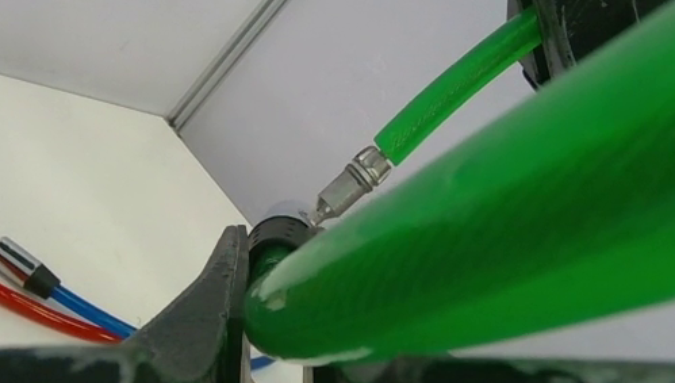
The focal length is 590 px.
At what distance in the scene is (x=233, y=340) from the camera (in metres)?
0.084

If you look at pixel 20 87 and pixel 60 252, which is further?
pixel 20 87

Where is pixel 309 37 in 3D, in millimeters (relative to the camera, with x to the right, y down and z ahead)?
(-50, -265, 992)

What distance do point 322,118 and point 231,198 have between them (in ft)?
0.711

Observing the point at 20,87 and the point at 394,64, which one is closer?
the point at 20,87

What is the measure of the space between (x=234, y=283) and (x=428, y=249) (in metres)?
0.046

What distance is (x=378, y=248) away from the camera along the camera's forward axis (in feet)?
0.236

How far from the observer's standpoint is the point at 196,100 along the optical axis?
3.466 ft

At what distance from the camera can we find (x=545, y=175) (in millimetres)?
59

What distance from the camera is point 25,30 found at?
709mm

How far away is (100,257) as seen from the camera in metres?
0.577

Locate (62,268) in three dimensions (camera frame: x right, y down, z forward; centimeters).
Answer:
(-25.4, 7.2, 52.3)

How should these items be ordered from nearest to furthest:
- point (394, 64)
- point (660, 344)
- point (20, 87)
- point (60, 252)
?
1. point (60, 252)
2. point (20, 87)
3. point (660, 344)
4. point (394, 64)

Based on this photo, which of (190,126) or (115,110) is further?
(190,126)

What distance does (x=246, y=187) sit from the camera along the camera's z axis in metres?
1.019

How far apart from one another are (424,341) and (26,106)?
73.9 cm

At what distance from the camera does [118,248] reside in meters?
0.609

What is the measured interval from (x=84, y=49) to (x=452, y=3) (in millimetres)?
557

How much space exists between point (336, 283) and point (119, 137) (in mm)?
806

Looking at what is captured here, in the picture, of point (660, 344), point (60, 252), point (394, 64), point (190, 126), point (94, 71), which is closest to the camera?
point (60, 252)

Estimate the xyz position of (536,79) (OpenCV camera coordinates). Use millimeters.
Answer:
(69, -39, 208)

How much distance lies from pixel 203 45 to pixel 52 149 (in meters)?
0.392

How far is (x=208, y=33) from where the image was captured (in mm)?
968
